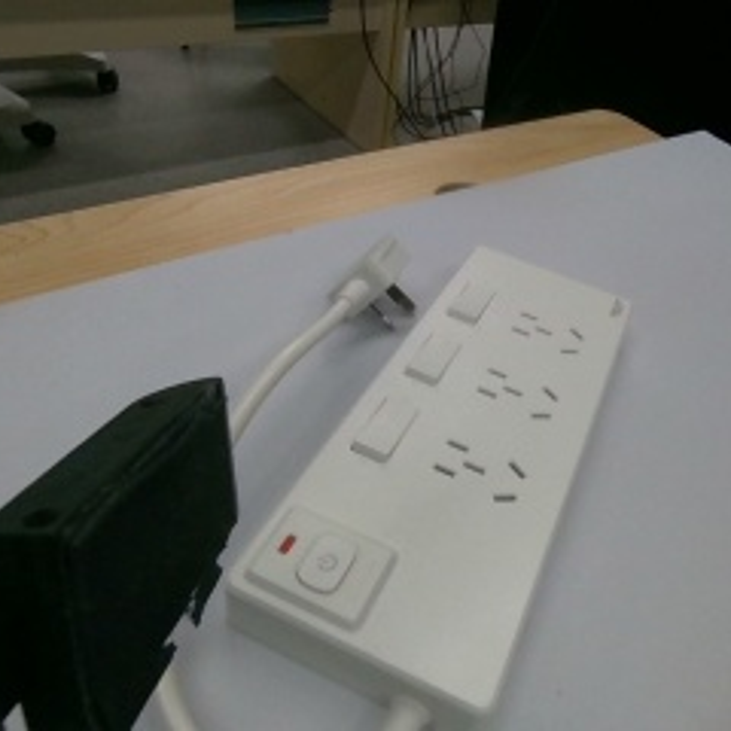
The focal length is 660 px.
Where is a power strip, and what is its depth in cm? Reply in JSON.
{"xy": [382, 580], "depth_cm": 20.0}
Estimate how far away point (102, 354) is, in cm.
27.9
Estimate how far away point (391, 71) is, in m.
1.588
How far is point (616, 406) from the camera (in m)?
0.309
